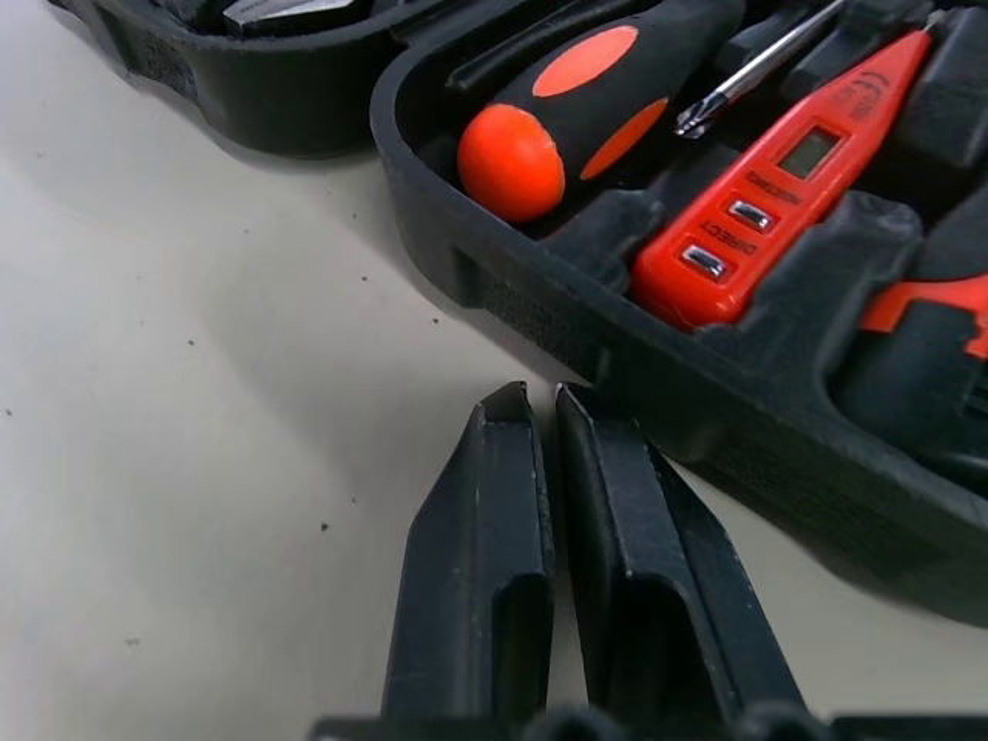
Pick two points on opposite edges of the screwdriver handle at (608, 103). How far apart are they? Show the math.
Real size ≈ 2.2 cm
Edge pixels: (564, 45), (636, 141)
Size in pixels = sqrt((636 - 564)^2 + (141 - 45)^2) = 120 px
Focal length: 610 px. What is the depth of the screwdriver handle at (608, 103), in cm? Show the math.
Depth = focal length * real size / size in pixels = 610 * 2.2 / 120 = 11.2 cm
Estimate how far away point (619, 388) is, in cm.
9.2
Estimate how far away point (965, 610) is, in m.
0.081
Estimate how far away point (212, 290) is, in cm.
11.6
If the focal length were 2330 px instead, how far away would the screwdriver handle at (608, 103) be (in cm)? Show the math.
Depth = focal length * real size / size in pixels = 2330 * 2.2 / 120 = 42.7 cm
